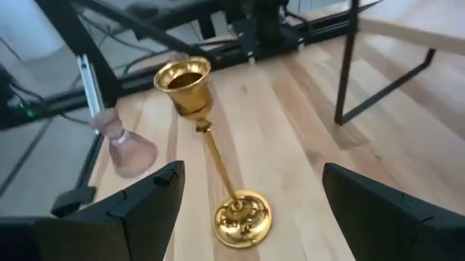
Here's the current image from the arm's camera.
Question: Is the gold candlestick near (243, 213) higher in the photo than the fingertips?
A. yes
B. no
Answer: B.

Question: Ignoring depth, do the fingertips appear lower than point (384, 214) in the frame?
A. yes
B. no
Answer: B.

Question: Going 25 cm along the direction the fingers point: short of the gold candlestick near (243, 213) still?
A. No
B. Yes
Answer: A.

